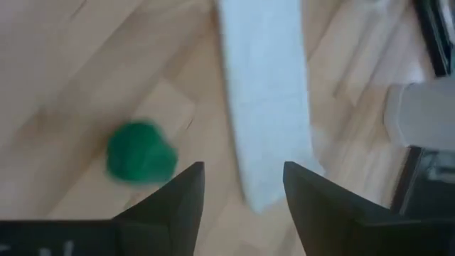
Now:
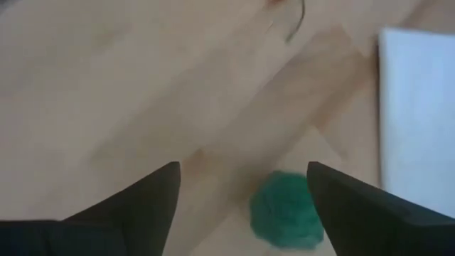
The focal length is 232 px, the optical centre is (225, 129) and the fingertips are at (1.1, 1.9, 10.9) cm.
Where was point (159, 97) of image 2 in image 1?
out of view
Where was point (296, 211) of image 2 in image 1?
[144, 148]
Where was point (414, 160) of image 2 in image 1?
[254, 98]
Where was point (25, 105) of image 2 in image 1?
out of view
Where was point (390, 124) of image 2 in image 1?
[232, 66]
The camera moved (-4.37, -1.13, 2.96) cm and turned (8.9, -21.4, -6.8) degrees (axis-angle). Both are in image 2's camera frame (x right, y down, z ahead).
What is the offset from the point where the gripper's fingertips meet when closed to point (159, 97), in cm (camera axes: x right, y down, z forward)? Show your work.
Same point in image 1: out of view, so can't triangulate
Estimated depth ≈ 16.4 cm
Right of the camera = (x − centre x) × depth ÷ focal length = (159 − 225) × 16.4 ÷ 232 = -4.7 cm
Down from the camera = (y − centre y) × depth ÷ focal length = (97 − 129) × 16.4 ÷ 232 = -2.3 cm
Offset = (right, down, depth) − fingertips = (-4.7, -2.3, 16.4) − (1.1, 1.9, 10.9) = (-5.8, -4.2, 5.5) cm
If I closed now, would that point be between the fingertips? no
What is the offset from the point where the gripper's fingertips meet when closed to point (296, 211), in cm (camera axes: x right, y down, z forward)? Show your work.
Same point in image 1: (144, 148)
Lens distortion: small
Corrected for the turn = (144, 148) rotated by (-8.9, 21.4, 6.8) degrees = (229, 179)
Parallax in x = 229 − 296 = -67 px
Pixels from centre = 229 − 225 = 4 px
Depth = (focal length × move right − pixels from centre × move ahead) ÷ parallax = (232 × (-4.37) − 4 × 2.96) ÷ (-67) = (-1013.84 − 11.84) ÷ (-67) = -1025.68 ÷ (-67) = 15.3 cm
Right of the camera = (x − centre x) × depth ÷ focal length = (296 − 225) × 15.3 ÷ 232 = 4.7 cm
Down from the camera = (y − centre y) × depth ÷ focal length = (211 − 129) × 15.3 ÷ 232 = 5.4 cm
Offset = (right, down, depth) − fingertips = (4.7, 5.4, 15.3) − (1.1, 1.9, 10.9) = (3.6, 3.5, 4.4) cm
If I closed now, would that point be between the fingertips? no
